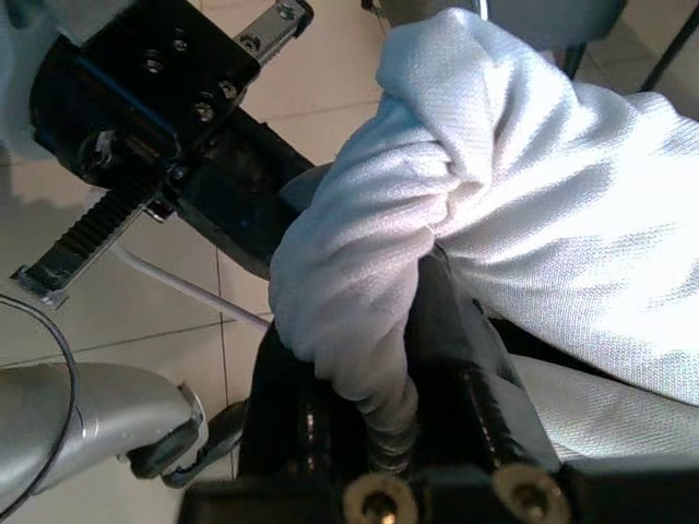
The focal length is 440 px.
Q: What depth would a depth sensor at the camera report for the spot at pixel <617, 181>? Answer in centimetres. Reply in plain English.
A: About 8.0 cm from the camera.
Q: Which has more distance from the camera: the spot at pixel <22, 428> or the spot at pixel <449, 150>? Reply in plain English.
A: It would be the spot at pixel <22, 428>.
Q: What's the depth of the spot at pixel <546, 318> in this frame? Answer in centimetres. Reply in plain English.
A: That's 8.9 cm.
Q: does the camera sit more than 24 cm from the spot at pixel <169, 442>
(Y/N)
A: Y
